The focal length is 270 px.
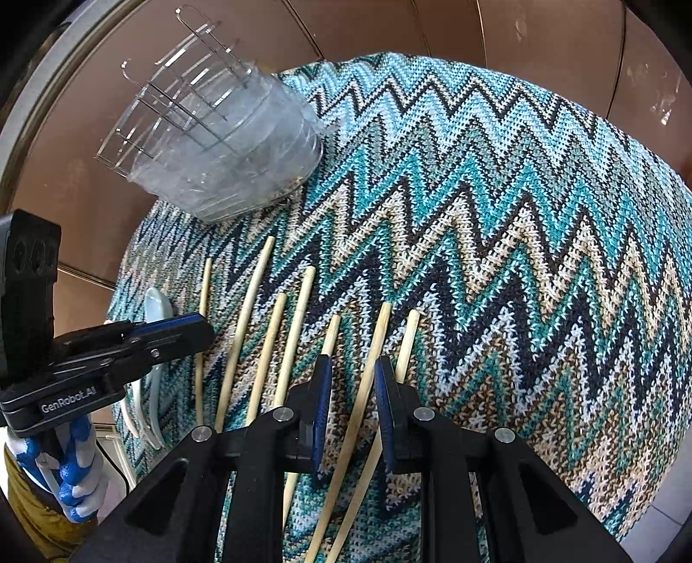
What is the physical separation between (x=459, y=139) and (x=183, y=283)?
9.98 inches

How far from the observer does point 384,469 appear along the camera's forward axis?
0.112 meters

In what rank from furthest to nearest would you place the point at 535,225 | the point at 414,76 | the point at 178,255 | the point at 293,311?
1. the point at 178,255
2. the point at 414,76
3. the point at 293,311
4. the point at 535,225

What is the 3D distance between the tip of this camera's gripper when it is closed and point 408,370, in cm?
2.7

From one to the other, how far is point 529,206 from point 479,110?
0.305 ft

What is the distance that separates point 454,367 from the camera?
0.116m

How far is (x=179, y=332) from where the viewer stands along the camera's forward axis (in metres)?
0.125

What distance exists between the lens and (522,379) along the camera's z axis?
0.101 m

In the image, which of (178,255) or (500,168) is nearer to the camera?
(500,168)

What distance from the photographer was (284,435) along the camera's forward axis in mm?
70

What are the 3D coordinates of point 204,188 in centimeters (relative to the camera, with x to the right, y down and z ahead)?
(-10.6, -7.6, 16.0)

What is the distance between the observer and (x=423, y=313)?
129mm

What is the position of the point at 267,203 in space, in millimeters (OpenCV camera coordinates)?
(-63, -68, 184)

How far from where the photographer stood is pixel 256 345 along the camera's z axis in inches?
6.29

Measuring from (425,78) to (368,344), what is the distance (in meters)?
0.229

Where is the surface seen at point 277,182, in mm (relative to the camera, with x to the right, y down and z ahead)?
(-51, -76, 166)

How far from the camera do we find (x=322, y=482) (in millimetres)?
121

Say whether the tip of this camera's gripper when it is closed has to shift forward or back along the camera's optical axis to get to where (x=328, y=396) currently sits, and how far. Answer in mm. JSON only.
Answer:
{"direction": "back", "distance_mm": 31}

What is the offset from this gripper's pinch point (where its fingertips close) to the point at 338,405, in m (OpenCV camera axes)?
(-0.008, 0.021, 0.002)

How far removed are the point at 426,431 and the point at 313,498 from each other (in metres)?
0.103

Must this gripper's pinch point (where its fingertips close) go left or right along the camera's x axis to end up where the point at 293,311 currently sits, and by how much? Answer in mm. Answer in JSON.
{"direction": "left", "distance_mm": 36}

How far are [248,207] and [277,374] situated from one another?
12.5 cm

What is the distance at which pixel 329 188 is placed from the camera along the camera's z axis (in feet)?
0.572

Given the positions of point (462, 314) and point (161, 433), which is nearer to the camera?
point (462, 314)

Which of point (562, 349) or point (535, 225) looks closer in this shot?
point (562, 349)

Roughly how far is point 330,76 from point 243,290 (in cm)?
25.0

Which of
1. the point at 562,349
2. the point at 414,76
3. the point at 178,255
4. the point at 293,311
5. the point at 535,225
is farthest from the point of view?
the point at 178,255
